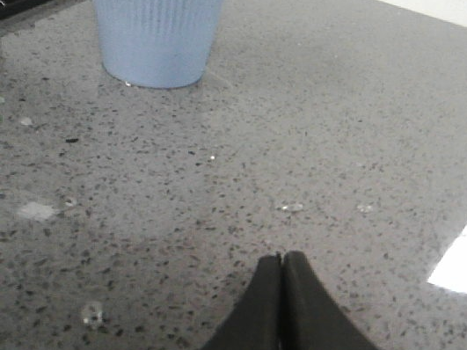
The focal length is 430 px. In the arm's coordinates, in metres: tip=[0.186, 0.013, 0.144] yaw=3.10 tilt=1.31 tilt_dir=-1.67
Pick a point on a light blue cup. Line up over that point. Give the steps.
Light blue cup: at (156, 13)
Where the gripper would land: (267, 348)
Error right in the image ≈ -0.065 m
Error up in the image ≈ 0.132 m
Image right, in the arm's axes = (cos(yaw), sin(yaw)) = (cos(3.10), sin(3.10)) = (-0.999, 0.042)
Image up, in the arm's axes = (-sin(yaw), cos(yaw)) = (-0.042, -0.999)
Move = error right × image right + error up × image up = -0.065 × (-0.999, 0.042) + 0.132 × (-0.042, -0.999) = (0.059, -0.135) m
Target = tip + move = (0.186, 0.013) + (0.059, -0.135) = (0.245, -0.122) m
Length of the move = √(0.059² + (-0.135)²) = 0.147 m
Lined up to begin with (within 0.02 m)? 0.147 ≥ 0.02, so no
